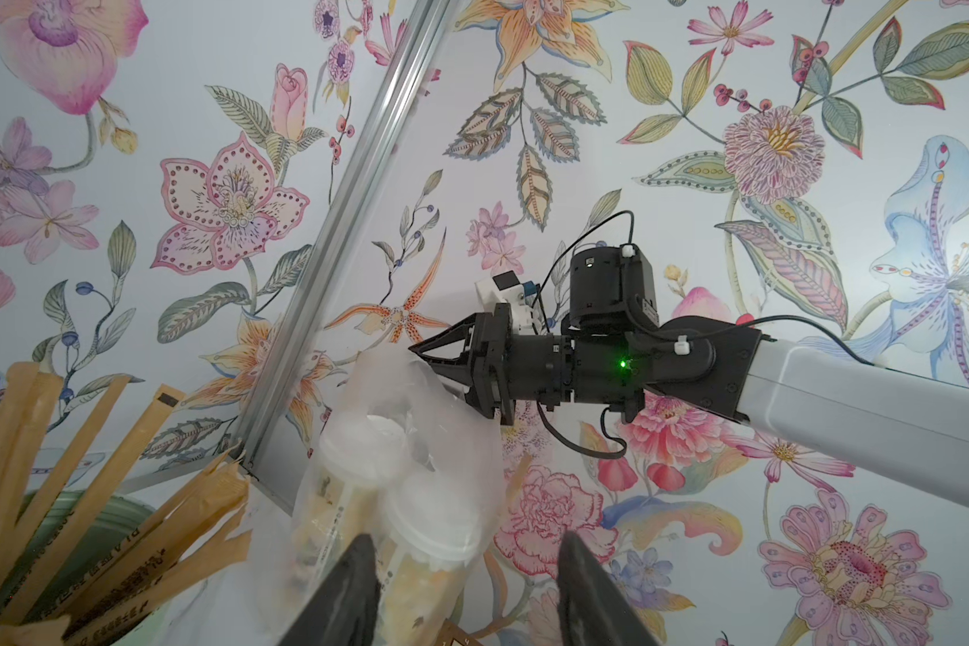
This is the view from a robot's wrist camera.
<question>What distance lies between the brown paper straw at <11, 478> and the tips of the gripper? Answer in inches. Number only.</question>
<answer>9.1</answer>
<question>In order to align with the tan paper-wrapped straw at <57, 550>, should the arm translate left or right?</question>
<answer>left</answer>
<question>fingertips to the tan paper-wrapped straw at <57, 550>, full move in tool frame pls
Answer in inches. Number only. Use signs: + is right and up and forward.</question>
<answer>[-8.2, -3.6, 2.6]</answer>
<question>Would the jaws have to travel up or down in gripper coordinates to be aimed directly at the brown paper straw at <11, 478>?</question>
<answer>down</answer>
